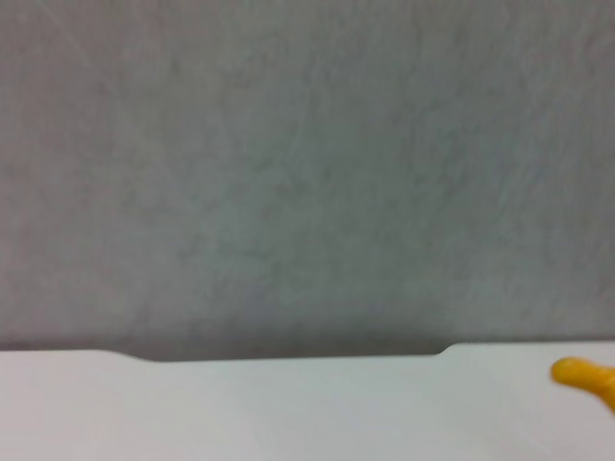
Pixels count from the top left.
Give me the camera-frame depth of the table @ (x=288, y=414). Somewhere near 472 mm.
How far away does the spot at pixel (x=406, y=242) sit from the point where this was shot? 557 mm from the camera.
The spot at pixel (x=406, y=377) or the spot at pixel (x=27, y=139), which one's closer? It looks like the spot at pixel (x=27, y=139) is nearer.
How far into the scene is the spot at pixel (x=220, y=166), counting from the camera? That's 465 mm.
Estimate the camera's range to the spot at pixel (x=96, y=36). It's 389 mm away.
